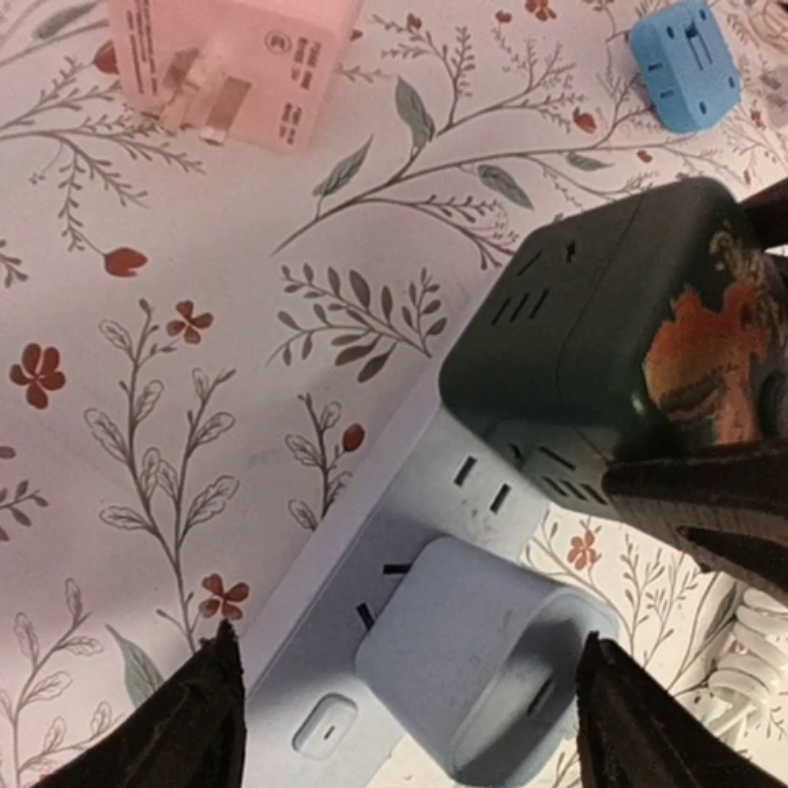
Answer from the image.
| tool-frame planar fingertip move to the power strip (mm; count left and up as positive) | 7, 6 |
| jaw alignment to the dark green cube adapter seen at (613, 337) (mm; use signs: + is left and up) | -30, 59 |
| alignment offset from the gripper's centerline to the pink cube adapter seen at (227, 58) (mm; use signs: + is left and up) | 46, 110 |
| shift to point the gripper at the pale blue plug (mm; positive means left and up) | -12, 4 |
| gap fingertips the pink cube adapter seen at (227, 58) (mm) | 141 |
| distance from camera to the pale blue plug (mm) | 90 |
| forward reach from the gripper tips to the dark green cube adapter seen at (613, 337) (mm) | 14 |
